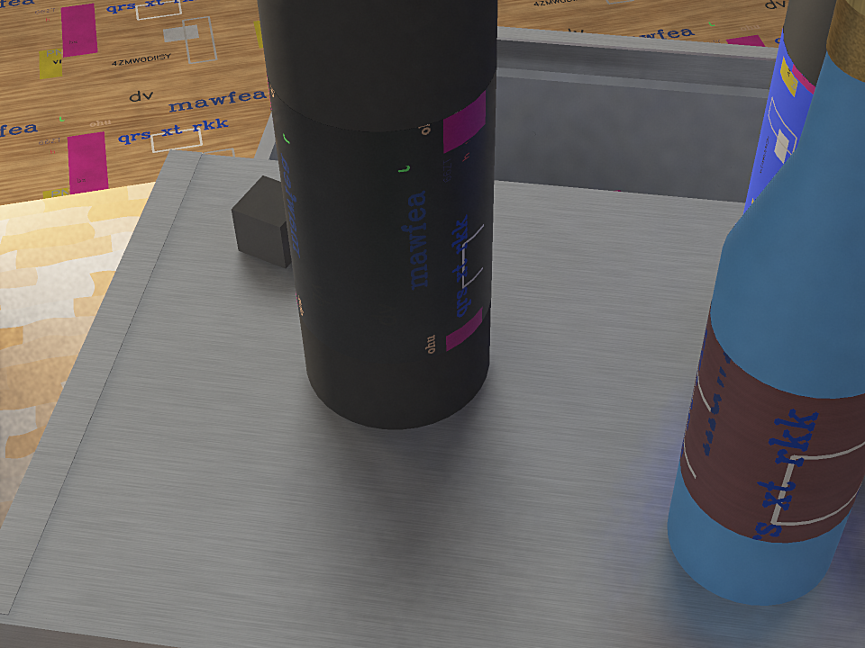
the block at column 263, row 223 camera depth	56.7 cm
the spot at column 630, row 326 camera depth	55.5 cm
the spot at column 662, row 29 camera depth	239.3 cm
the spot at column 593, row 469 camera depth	50.5 cm
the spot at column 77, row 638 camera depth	46.4 cm
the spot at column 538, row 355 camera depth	54.5 cm
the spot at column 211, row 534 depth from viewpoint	48.8 cm
